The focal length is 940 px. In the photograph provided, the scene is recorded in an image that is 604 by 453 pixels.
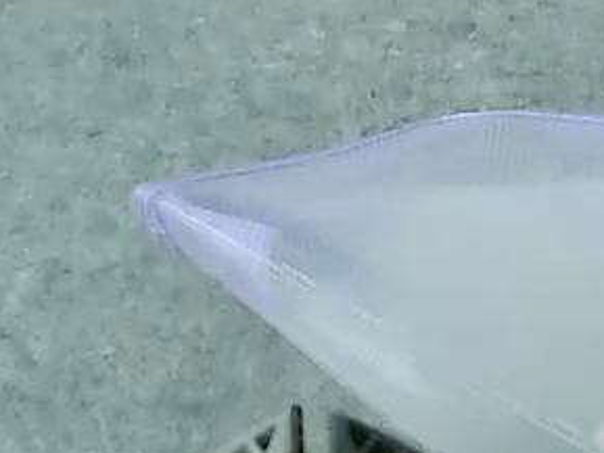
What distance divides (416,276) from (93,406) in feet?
0.338

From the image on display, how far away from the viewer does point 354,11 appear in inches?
14.42

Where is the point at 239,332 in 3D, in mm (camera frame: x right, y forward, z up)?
(-19, 289, -33)

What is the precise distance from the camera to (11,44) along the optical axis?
0.380 m

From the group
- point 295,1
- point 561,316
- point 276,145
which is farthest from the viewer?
point 295,1

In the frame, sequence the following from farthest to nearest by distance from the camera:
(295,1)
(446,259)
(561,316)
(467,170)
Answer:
1. (295,1)
2. (467,170)
3. (446,259)
4. (561,316)

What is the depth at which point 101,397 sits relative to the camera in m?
0.283

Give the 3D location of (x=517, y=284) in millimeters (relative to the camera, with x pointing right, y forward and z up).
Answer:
(63, 273, -17)

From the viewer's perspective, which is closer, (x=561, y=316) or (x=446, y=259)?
(x=561, y=316)

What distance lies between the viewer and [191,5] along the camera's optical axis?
380 millimetres

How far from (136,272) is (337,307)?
7.0 centimetres

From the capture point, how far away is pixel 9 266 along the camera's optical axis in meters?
0.317

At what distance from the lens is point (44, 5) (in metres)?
0.392

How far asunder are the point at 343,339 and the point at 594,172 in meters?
0.097

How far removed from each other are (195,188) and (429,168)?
3.11 inches

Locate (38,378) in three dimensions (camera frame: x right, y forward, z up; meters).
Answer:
(-0.079, 0.290, -0.046)

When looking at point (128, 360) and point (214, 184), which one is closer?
point (128, 360)

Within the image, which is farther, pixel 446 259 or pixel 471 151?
pixel 471 151

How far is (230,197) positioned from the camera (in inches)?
12.44

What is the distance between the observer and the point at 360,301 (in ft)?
0.914

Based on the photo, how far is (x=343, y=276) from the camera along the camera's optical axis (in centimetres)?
28.4

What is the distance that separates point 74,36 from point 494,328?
20.9 cm

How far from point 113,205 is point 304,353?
9.0 centimetres
